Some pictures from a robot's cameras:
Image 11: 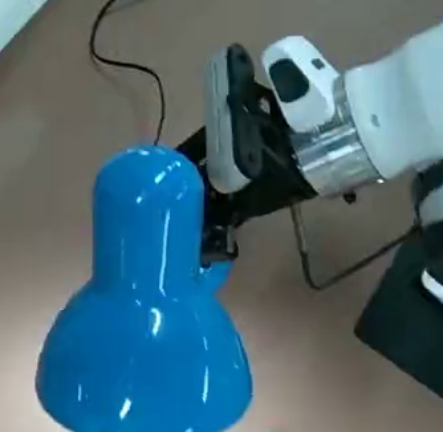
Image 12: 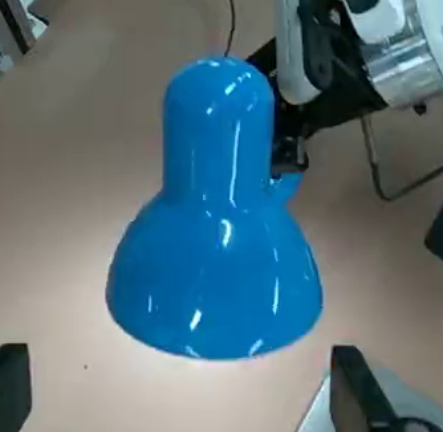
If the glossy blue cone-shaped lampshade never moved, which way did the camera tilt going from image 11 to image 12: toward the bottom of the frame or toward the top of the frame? toward the bottom of the frame
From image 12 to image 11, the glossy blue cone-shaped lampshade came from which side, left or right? right
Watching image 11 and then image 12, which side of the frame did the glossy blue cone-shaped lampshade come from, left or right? left
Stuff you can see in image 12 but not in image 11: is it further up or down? down
